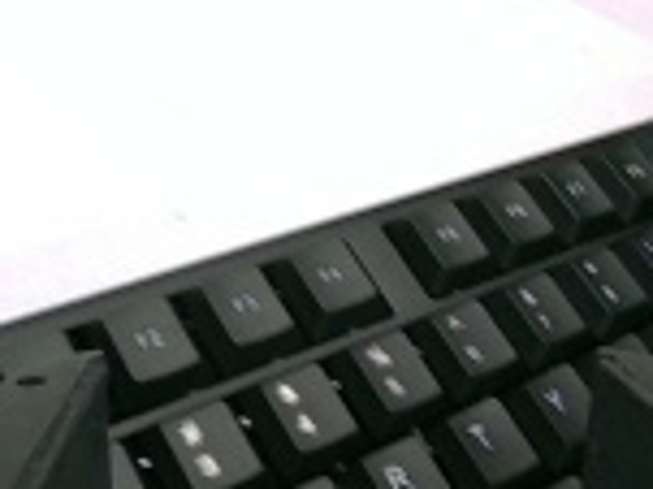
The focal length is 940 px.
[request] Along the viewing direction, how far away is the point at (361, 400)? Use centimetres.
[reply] 16.3 cm
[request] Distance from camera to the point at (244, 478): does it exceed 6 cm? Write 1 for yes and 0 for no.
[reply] 1
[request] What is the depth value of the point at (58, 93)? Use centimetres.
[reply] 21.7 cm
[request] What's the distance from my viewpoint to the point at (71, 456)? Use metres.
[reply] 0.082 m
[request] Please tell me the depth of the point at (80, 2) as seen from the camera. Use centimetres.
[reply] 23.8 cm
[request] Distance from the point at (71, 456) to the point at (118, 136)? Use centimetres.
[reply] 14.0 cm
